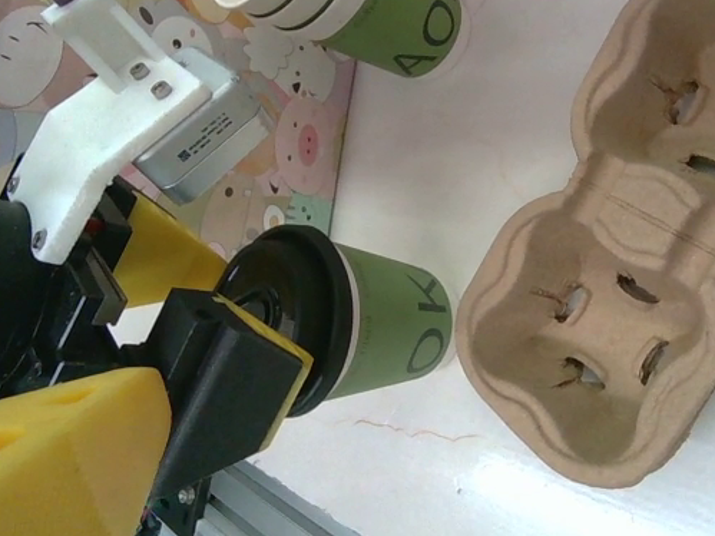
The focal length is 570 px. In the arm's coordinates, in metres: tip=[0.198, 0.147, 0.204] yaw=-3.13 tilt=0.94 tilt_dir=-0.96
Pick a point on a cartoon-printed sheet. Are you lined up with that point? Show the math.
Cartoon-printed sheet: pixel (290, 126)
Where the gripper would land if lowered straight down: (683, 372)
Offset right in the picture ≈ -0.236 m
Offset up in the picture ≈ 0.152 m
Picture right, in the arm's axes = (cos(yaw), sin(yaw)) = (cos(-3.13), sin(-3.13)) = (-1.000, -0.012)
Picture up, in the arm's axes = (-sin(yaw), cos(yaw)) = (0.012, -1.000)
Move = offset right * picture right + offset up * picture up = -0.236 * (-1.000, -0.012) + 0.152 * (0.012, -1.000) = (0.238, -0.149) m
Goal = tip + move = (0.198, 0.147) + (0.238, -0.149) = (0.436, -0.002) m
Length of the move = sqrt(0.238^2 + (-0.149)^2) = 0.281 m
Lined up (within 0.02 m)? 0.281 >= 0.02, so no
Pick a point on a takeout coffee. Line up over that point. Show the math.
Takeout coffee: pixel (390, 317)
Where the gripper would land if lowered straight down: (683, 372)
Offset right in the picture ≈ -0.126 m
Offset up in the picture ≈ 0.022 m
Picture right, in the arm's axes = (cos(yaw), sin(yaw)) = (cos(-3.13), sin(-3.13)) = (-1.000, -0.012)
Picture up, in the arm's axes = (-sin(yaw), cos(yaw)) = (0.012, -1.000)
Move = offset right * picture right + offset up * picture up = -0.126 * (-1.000, -0.012) + 0.022 * (0.012, -1.000) = (0.126, -0.020) m
Goal = tip + move = (0.198, 0.147) + (0.126, -0.020) = (0.324, 0.127) m
Length of the move = sqrt(0.126^2 + (-0.020)^2) = 0.128 m
Already lined up (within 0.02 m)? 0.128 >= 0.02, so no
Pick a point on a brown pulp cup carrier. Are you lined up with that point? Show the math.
Brown pulp cup carrier: pixel (655, 225)
Where the gripper would land if lowered straight down: (683, 372)
Offset right in the picture ≈ -0.004 m
Offset up in the picture ≈ 0.054 m
Picture right, in the arm's axes = (cos(yaw), sin(yaw)) = (cos(-3.13), sin(-3.13)) = (-1.000, -0.012)
Picture up, in the arm's axes = (-sin(yaw), cos(yaw)) = (0.012, -1.000)
Move = offset right * picture right + offset up * picture up = -0.004 * (-1.000, -0.012) + 0.054 * (0.012, -1.000) = (0.005, -0.054) m
Goal = tip + move = (0.198, 0.147) + (0.005, -0.054) = (0.203, 0.093) m
Length of the move = sqrt(0.005^2 + (-0.054)^2) = 0.054 m
Lined up (within 0.02 m)? 0.054 >= 0.02, so no
